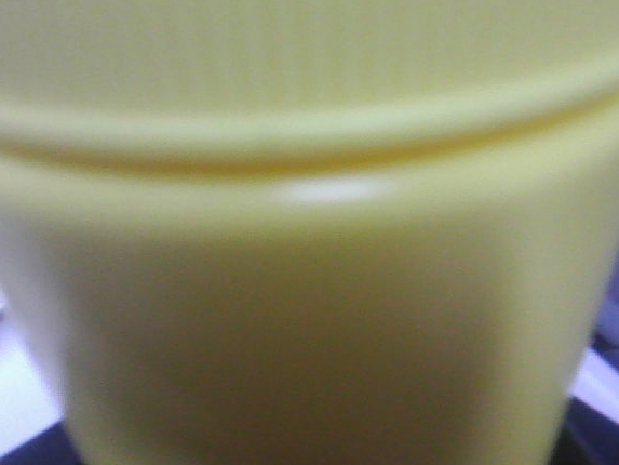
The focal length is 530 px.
Operator: is the point at 300,1 closer than 400 millimetres to the camera
a) Yes
b) No
Robot: a
Operator: is the point at 528,440 closer than 40 millimetres to the camera
a) No
b) Yes
Robot: a
Operator: is the point at 439,131 closer than 300 millimetres to the camera
a) No
b) Yes
Robot: b
